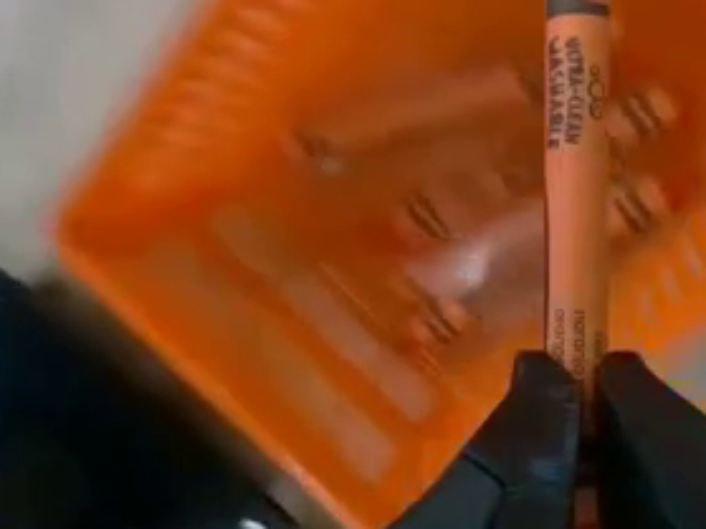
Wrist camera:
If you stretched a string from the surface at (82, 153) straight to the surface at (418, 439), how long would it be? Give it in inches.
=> 5.2
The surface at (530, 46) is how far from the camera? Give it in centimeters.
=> 20.0
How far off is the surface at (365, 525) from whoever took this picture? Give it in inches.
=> 7.6
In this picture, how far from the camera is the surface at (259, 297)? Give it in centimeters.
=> 22.6
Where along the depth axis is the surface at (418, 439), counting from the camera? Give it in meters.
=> 0.223
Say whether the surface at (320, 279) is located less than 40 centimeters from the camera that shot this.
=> yes
